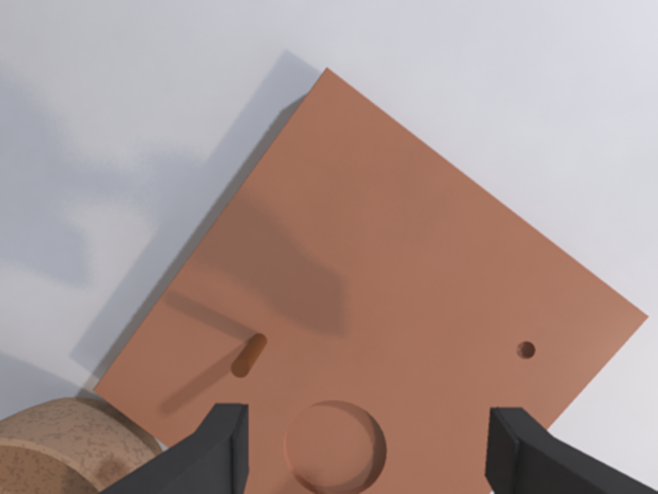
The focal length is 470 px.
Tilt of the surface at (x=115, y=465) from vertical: 1°
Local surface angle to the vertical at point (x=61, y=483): 90°
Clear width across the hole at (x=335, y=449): 4 cm
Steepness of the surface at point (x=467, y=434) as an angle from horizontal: 0°
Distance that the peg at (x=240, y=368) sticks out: 3 cm
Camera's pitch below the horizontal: 83°
